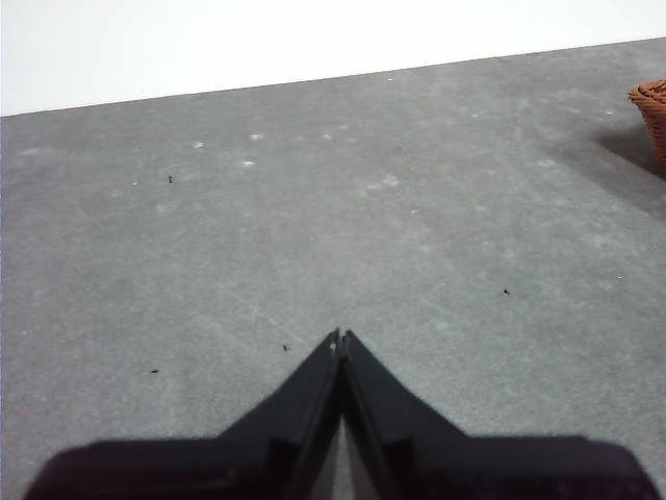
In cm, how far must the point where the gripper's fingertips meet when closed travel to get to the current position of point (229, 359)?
15.7

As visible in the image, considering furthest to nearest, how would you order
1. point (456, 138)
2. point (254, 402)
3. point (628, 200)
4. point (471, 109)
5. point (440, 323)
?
1. point (471, 109)
2. point (456, 138)
3. point (628, 200)
4. point (440, 323)
5. point (254, 402)

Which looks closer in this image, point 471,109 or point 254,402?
point 254,402

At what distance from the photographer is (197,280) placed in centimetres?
33.2

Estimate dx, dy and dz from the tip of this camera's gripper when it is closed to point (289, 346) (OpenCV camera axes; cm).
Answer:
(-3.0, 2.9, 14.5)

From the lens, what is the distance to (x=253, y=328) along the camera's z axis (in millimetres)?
291

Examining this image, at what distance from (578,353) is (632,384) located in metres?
0.029

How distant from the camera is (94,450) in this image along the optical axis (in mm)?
56

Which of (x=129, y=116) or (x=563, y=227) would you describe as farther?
(x=129, y=116)

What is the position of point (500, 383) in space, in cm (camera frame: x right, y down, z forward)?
(8.4, 7.0, 25.0)

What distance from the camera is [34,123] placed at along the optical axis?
0.616 meters

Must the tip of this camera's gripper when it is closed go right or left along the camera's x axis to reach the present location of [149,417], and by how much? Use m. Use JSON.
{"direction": "left", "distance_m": 0.098}

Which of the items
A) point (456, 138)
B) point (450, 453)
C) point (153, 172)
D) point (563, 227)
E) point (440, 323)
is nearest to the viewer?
point (450, 453)

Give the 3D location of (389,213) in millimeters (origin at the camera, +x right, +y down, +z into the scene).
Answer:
(41, -32, 398)

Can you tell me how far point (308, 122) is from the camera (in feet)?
1.914

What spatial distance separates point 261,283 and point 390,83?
0.473 metres

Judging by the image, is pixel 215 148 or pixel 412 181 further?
pixel 215 148

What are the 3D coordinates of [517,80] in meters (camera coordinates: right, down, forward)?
(0.252, -0.243, 0.678)

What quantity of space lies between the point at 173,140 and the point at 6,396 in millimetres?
362

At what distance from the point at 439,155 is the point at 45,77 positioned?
539 mm

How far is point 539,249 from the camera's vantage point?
0.347 m

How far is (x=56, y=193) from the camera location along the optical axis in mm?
452

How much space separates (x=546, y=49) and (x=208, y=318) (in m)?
0.787

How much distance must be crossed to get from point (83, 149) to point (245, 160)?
19.6cm

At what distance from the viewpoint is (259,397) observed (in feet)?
0.816

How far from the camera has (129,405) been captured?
0.248m

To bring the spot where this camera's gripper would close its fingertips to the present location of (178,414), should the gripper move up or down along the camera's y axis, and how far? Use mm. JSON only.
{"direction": "down", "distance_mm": 56}
